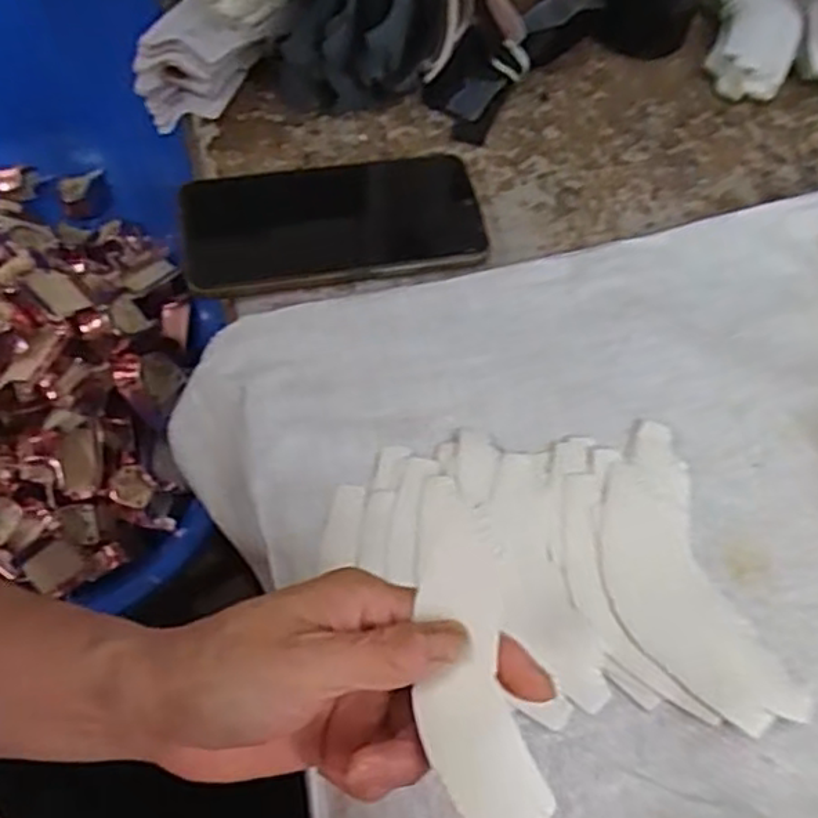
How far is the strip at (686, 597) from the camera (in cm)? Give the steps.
Edges: (638, 423), (793, 721)
Physical size across the line of sight ≈ 15.1 cm
Apparent size = √((793 − 638)² + (721 − 423)²) = 336 px
Focal length ≈ 820 px
Depth = focal length × physical size ÷ apparent size = 820 × 15.1 ÷ 336 = 36.9 cm
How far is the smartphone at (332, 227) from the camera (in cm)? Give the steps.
Edges: (182, 243), (480, 209)
Physical size across the line of sight ≈ 16.3 cm
Apparent size = √((480 − 182)² + (243 − 209)²) = 300 px
Depth = focal length × physical size ÷ apparent size = 820 × 16.3 ÷ 300 = 44.6 cm
